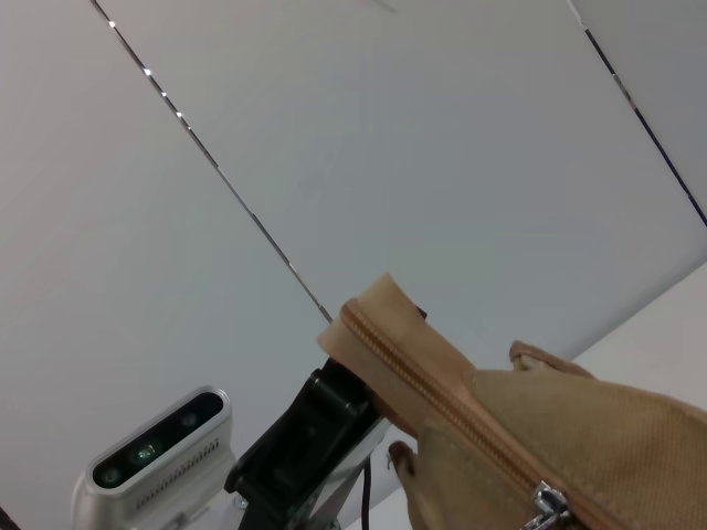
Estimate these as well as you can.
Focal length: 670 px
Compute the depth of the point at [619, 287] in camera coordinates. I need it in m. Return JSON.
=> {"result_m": 0.746}
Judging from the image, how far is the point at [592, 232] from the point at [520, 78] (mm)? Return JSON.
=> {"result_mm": 184}
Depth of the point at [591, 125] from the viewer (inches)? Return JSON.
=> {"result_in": 28.6}
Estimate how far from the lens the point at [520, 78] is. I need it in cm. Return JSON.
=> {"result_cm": 71.2}
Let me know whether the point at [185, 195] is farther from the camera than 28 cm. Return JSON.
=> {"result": true}
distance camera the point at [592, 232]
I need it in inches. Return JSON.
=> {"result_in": 29.0}
